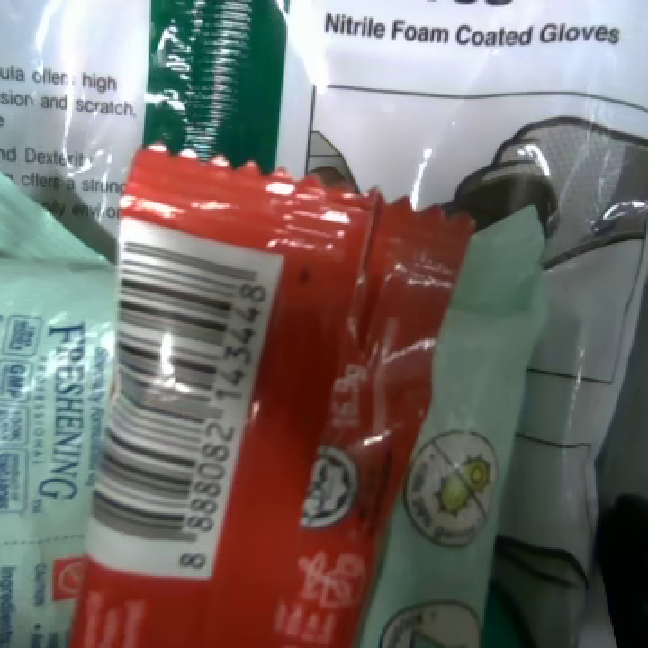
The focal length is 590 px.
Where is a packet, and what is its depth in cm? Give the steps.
Pixel: (287, 278)
Edge pixels: (114, 398), (411, 442)
Span in the image = √((411 − 114)² + (442 − 398)²) = 300 px
Actual span ≈ 3.0 cm
Depth = focal length × actual span ÷ span in the image = 590 × 3.0 ÷ 300 = 5.9 cm
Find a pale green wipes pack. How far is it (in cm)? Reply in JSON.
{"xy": [15, 288], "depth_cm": 6.5}
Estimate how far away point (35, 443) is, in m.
0.062
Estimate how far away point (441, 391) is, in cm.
6.4
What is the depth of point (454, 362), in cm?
6.5
